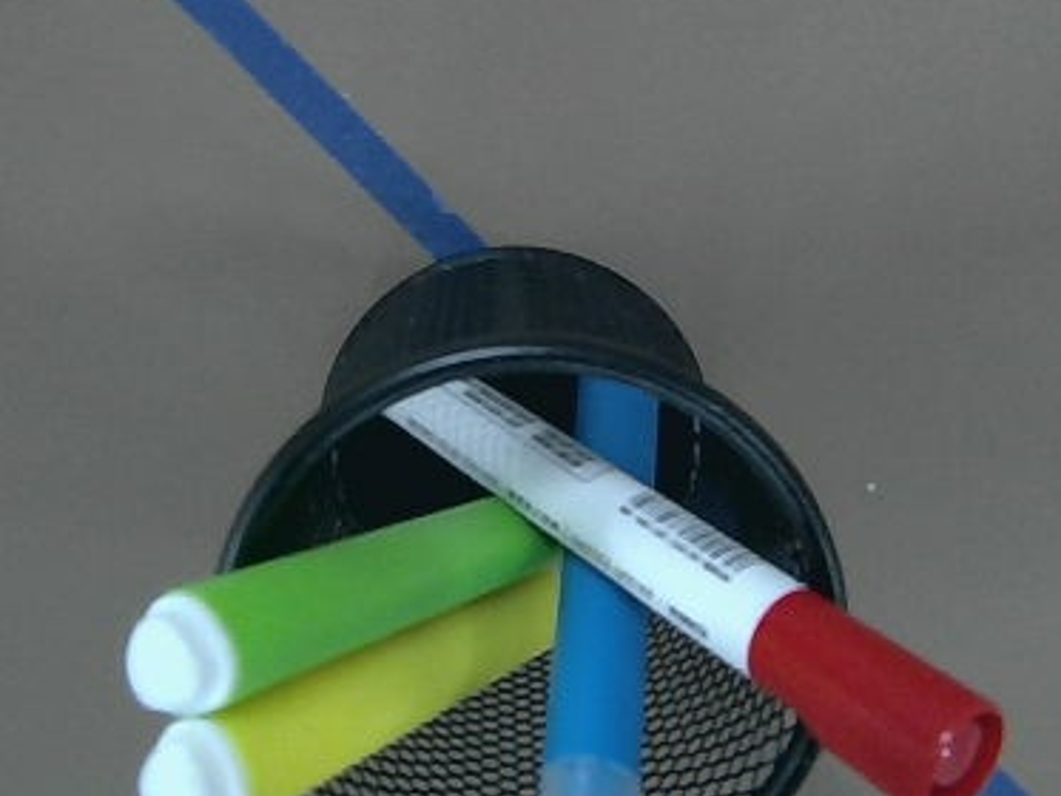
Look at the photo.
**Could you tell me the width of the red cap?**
0.6 inches

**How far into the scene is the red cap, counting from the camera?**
6.2 inches

